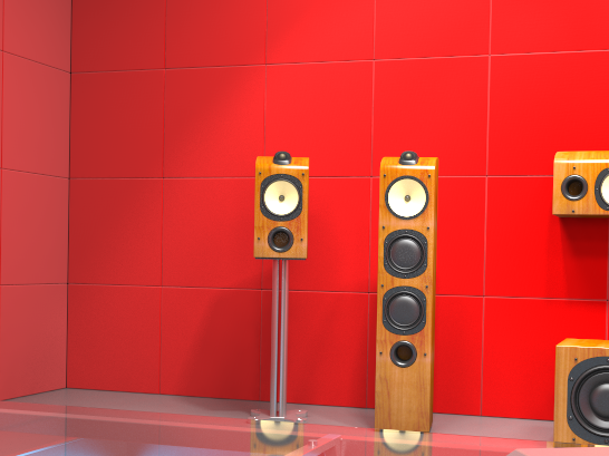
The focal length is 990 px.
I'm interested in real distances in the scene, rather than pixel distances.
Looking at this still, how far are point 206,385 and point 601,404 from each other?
189 centimetres

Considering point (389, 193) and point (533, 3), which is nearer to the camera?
point (389, 193)

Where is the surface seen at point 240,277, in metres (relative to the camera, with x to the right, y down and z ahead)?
(-0.29, 0.22, 4.46)

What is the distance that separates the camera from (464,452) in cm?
101

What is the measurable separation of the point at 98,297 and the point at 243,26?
143 centimetres

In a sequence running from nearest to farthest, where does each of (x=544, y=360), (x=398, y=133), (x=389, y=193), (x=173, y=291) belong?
(x=389, y=193), (x=544, y=360), (x=398, y=133), (x=173, y=291)

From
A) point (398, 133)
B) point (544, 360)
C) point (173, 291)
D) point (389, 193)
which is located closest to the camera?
point (389, 193)

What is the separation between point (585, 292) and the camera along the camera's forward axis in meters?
3.92

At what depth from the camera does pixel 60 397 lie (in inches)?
175

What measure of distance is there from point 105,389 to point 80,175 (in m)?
1.02

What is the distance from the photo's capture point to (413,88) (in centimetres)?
421

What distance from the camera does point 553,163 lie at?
3.99m

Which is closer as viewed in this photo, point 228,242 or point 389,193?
point 389,193

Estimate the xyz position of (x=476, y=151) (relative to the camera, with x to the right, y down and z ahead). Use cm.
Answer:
(72, -32, 410)

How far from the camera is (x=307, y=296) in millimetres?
4345

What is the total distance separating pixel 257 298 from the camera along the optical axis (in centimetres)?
442

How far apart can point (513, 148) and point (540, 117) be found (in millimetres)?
164

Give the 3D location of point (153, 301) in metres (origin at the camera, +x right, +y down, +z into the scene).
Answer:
(-0.70, 0.34, 4.61)

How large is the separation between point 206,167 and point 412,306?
1367mm

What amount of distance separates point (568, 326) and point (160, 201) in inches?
75.9

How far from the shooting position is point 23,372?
4459 millimetres

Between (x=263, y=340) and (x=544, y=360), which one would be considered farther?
(x=263, y=340)

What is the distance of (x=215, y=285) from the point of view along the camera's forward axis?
4.50 m
